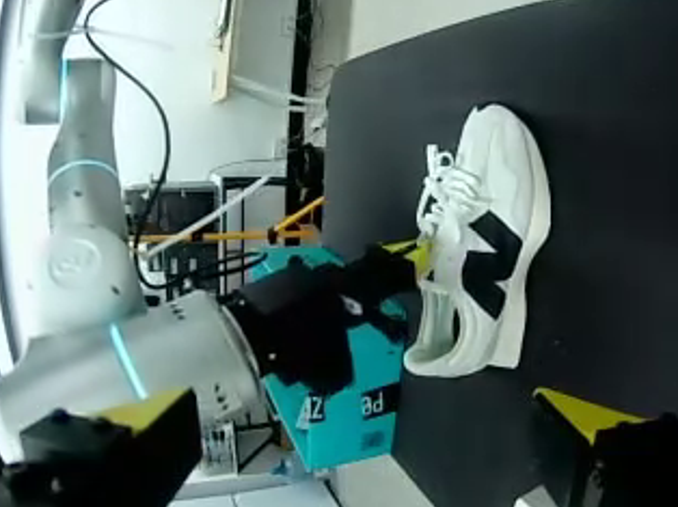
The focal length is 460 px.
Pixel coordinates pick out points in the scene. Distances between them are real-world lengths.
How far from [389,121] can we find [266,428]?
3.80 metres

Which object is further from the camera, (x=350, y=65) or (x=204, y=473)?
(x=204, y=473)

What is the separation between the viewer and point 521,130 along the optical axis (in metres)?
0.40

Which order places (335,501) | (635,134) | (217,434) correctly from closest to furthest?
(635,134) < (335,501) < (217,434)

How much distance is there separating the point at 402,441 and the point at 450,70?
0.59m

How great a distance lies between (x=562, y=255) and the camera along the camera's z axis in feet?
1.32

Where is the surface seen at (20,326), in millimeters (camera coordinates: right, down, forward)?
(-2576, 619, 2982)

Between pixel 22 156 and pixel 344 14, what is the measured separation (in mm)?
2551

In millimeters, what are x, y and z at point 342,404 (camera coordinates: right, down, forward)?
(3, 237, 684)

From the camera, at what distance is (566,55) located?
371mm

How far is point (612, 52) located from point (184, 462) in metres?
0.42

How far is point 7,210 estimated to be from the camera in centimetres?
275.8

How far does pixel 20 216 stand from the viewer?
2815 mm

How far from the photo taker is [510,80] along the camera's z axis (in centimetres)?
44.7

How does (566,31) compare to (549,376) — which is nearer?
(566,31)

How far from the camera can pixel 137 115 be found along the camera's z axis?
3015mm

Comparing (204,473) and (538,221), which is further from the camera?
(204,473)

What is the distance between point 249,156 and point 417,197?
2990mm

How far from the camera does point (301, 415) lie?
85.3 centimetres

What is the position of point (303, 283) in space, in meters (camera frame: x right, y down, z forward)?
(-0.027, 0.023, 0.343)

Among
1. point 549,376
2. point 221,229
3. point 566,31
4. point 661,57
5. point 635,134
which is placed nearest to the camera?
point 661,57

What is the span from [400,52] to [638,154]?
447 millimetres

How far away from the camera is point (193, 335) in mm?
282
